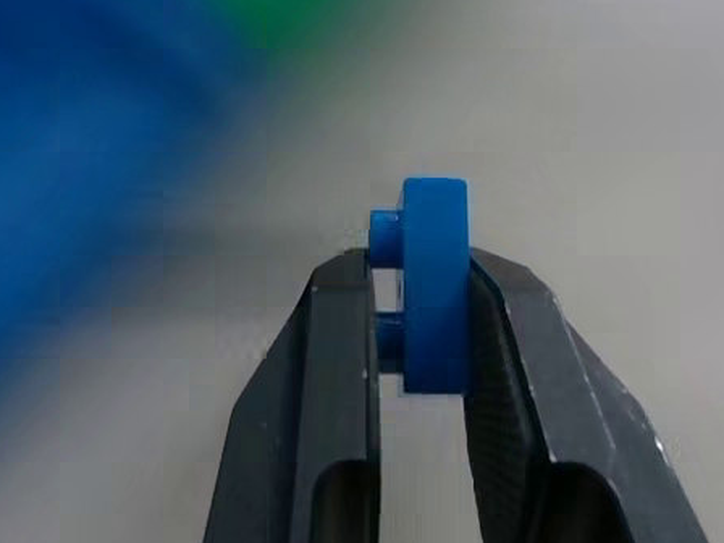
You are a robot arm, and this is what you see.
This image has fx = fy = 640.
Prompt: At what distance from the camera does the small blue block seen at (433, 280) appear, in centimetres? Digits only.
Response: 8.6

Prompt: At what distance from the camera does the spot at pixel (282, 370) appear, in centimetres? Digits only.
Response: 7.1

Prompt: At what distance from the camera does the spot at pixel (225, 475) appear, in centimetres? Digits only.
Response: 6.3

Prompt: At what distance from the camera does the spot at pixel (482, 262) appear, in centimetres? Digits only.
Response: 8.6

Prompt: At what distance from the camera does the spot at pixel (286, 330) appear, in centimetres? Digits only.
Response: 7.6

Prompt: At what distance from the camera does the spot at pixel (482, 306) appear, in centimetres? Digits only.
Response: 8.0

